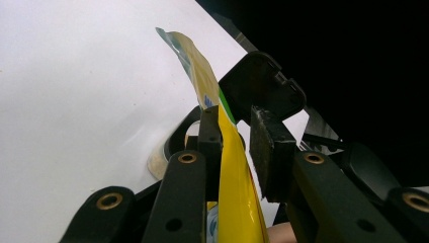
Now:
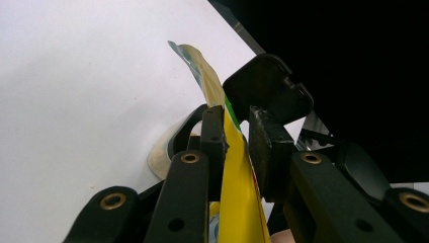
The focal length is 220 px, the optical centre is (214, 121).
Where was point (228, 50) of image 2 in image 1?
[226, 55]
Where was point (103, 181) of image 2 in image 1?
[104, 185]
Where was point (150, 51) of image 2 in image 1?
[149, 59]
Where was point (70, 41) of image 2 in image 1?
[72, 51]
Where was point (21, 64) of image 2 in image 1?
[26, 74]
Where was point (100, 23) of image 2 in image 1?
[101, 35]
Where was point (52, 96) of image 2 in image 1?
[54, 104]
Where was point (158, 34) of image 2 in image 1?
[156, 43]
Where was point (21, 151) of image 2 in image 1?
[25, 156]
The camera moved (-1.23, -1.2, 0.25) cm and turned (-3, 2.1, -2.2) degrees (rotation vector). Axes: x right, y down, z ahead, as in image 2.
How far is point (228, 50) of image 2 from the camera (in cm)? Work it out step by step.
Same point in image 1: (226, 55)
Lens distortion: small
With the camera's turn undone = (226, 55) rotated by (3, -2.1, 2.2) degrees = (221, 43)
Shift in x = 221 − 228 = -7 px, too small to triangulate
Depth by eye ≈ 39.4 cm
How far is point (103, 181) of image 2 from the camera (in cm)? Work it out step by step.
Same point in image 1: (104, 185)
Lens distortion: small
With the camera's turn undone = (104, 185) rotated by (3, -2.1, 2.2) degrees = (93, 169)
Shift in y = 169 − 181 = -12 px
Pixels from centre = 169 − 121 = 48 px
Depth = (focal length × move down − pixels from centre × move ahead) ÷ shift = (220 × (-1.2) − 48 × 0.25) ÷ (-12) = (-264 − 12) ÷ (-12) = -276 ÷ (-12) = 23.0 cm
